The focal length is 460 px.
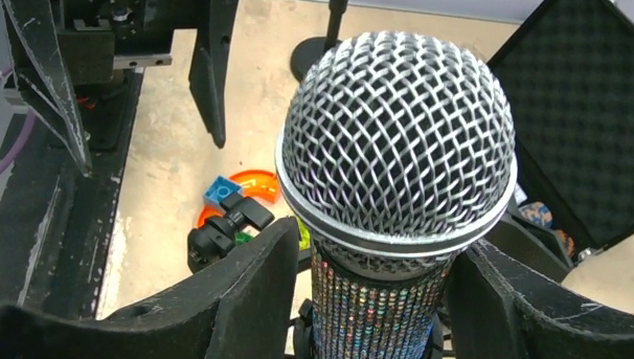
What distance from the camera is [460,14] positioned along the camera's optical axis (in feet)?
2.823

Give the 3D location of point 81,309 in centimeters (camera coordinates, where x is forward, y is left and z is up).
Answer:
(47.0, 22.6, -12.6)

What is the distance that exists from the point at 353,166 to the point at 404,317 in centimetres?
5.2

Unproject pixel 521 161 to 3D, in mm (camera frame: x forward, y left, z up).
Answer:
(597, -282, 24)

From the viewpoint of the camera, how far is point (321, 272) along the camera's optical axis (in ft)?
0.370

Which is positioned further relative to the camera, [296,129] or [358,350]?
[358,350]

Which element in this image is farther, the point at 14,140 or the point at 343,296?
the point at 14,140

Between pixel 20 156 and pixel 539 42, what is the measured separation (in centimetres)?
64.6

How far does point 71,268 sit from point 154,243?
0.079 meters

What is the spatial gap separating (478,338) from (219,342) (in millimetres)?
56

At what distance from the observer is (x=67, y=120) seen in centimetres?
30.5

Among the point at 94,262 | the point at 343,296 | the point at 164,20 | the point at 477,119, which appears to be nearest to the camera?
the point at 477,119

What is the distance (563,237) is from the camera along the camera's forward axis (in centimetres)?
52.6

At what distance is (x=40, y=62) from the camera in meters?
0.291

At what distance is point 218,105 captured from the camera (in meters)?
0.355

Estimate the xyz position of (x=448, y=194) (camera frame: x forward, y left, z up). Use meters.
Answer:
(0.084, -0.025, -0.003)

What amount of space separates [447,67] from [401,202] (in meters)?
0.027

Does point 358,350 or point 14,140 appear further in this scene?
point 14,140

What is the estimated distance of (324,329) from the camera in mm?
133

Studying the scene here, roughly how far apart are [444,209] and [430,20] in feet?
2.590

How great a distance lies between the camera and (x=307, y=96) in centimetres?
9.2

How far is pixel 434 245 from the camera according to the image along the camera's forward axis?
0.295 ft

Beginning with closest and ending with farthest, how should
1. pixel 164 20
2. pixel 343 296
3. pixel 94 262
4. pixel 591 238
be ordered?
pixel 343 296
pixel 164 20
pixel 94 262
pixel 591 238
